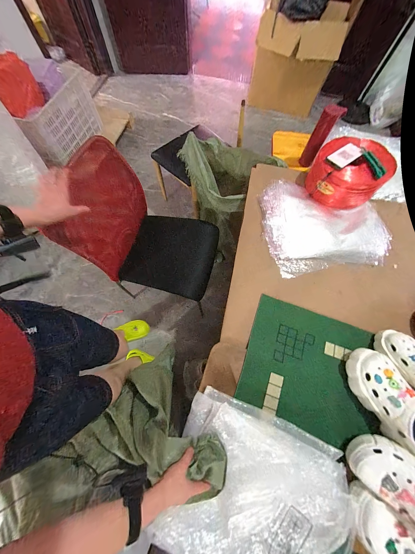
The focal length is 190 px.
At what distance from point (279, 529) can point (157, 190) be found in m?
1.962

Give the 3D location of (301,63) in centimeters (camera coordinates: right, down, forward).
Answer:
(91.1, -206.9, 183.6)

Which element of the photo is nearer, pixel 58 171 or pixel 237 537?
pixel 237 537

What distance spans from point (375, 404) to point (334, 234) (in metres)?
0.546

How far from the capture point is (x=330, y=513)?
0.429 metres

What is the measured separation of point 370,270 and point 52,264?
1948 millimetres

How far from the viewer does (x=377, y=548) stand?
0.405m

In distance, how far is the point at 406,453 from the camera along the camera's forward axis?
447 mm

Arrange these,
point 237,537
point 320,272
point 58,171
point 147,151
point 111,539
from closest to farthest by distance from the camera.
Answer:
point 111,539 < point 237,537 < point 320,272 < point 58,171 < point 147,151

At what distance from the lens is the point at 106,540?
31.5 cm

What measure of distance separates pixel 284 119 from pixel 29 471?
3196mm

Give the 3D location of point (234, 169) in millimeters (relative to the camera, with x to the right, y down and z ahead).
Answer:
(152, -614, 1080)

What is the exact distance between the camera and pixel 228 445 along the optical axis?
0.489 metres

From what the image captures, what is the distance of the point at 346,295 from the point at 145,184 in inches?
69.10

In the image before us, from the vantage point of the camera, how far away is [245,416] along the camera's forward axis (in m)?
0.494

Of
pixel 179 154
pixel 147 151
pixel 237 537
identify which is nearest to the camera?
pixel 237 537

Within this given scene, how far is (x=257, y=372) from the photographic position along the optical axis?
1.902ft

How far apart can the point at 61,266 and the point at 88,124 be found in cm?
119.7

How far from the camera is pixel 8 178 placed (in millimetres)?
1152

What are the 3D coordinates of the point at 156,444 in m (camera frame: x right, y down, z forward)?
(-0.130, 0.426, 0.483)

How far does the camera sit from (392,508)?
0.413 metres

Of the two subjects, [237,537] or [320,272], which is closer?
[237,537]

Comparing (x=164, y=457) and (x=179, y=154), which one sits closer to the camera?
(x=164, y=457)
